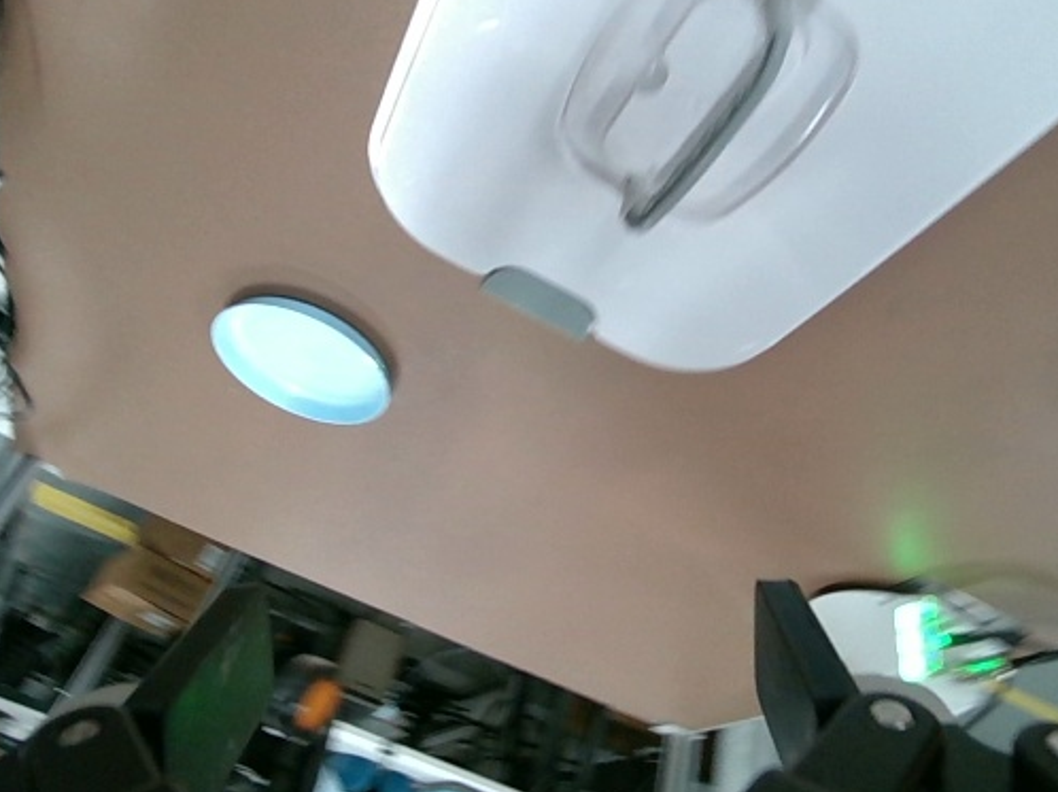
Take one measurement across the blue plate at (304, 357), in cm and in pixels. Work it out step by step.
True size ≈ 19.0 cm
Edge pixels: (216, 315), (389, 401)
Size in the image = √((389 - 216)² + (401 - 315)²) = 193 px
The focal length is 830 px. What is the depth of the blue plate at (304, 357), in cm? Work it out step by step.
Distance from the camera = focal length · true size / size in the image = 830 · 19.0 / 193 = 81.7 cm
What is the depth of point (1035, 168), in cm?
50.1
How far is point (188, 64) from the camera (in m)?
0.592
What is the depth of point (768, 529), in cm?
87.8
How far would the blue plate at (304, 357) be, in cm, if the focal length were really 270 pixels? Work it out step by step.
Distance from the camera = focal length · true size / size in the image = 270 · 19.0 / 193 = 26.6 cm
